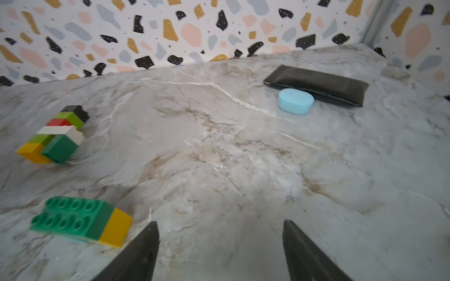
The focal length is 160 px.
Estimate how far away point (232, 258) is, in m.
0.167
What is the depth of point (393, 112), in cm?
26.7
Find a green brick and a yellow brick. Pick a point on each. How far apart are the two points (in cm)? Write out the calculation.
Green brick: at (74, 218), depth ≈ 15.5 cm
Yellow brick: at (113, 236), depth ≈ 17.4 cm
Difference in the image plane ≈ 3.8 cm
Depth difference = 17.4 - 15.5 = 1.9 cm
Straight-line distance = √(difference in the image plane² + depth difference²) = √(3.8² + 1.9²) = 4.2 cm
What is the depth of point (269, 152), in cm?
24.4
